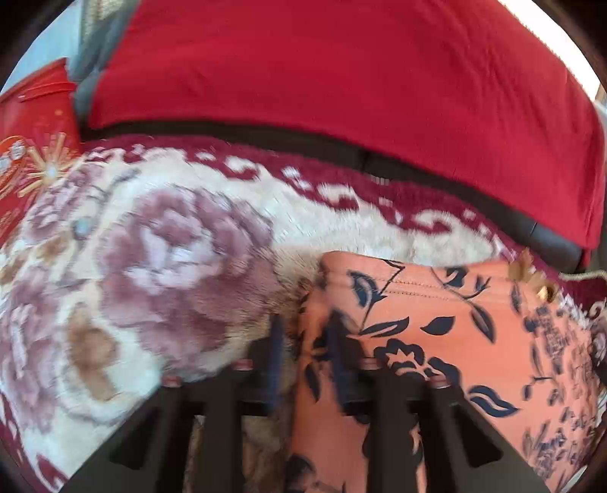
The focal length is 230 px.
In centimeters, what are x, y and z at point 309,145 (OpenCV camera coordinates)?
(1.0, -14.3, 26.9)

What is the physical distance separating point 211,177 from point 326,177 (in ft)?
0.386

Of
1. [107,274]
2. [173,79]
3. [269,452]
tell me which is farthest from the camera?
[173,79]

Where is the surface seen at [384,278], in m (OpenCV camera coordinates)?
(0.048, 0.012, 0.130)

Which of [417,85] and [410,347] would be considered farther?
[417,85]

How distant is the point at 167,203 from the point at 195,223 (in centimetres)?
3.3

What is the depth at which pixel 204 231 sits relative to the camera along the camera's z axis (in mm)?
159

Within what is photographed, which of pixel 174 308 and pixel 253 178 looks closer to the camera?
pixel 174 308

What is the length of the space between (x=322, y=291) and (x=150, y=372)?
0.110 metres

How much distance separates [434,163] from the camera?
0.830ft

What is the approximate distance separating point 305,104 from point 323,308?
0.815 ft

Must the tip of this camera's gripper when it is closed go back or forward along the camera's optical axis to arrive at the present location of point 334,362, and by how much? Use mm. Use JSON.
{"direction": "back", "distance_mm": 43}

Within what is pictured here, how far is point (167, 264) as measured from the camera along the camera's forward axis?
0.137 meters

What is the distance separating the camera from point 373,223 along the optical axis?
0.660ft

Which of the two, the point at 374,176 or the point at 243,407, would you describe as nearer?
the point at 243,407

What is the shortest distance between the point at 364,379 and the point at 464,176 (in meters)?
0.311

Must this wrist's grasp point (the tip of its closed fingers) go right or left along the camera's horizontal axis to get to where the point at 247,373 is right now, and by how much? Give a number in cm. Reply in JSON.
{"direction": "left", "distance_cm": 2.0}

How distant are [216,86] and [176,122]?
0.077 meters

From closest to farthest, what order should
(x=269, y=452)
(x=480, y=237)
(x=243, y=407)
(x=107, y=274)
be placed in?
(x=243, y=407) → (x=269, y=452) → (x=107, y=274) → (x=480, y=237)

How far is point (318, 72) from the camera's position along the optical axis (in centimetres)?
22.2

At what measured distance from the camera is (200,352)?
0.384 ft

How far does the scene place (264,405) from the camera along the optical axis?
0.069 m

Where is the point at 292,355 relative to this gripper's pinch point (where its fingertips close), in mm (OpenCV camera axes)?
(-5, 23, 0)

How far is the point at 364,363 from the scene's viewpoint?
8.0cm

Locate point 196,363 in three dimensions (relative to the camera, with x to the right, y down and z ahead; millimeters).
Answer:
(-60, 60, 113)

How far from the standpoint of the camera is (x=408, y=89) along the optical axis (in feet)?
0.712

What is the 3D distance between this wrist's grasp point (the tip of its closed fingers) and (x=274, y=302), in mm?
25
